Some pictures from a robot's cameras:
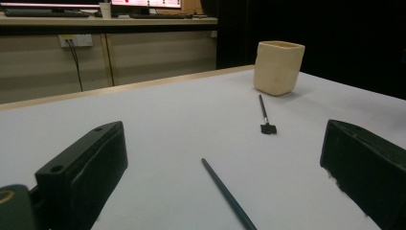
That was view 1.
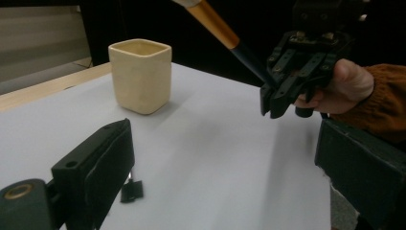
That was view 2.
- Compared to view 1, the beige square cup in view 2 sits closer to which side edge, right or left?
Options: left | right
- left
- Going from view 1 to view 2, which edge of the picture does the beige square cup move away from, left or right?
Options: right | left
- right
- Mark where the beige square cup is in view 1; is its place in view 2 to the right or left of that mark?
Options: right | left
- left
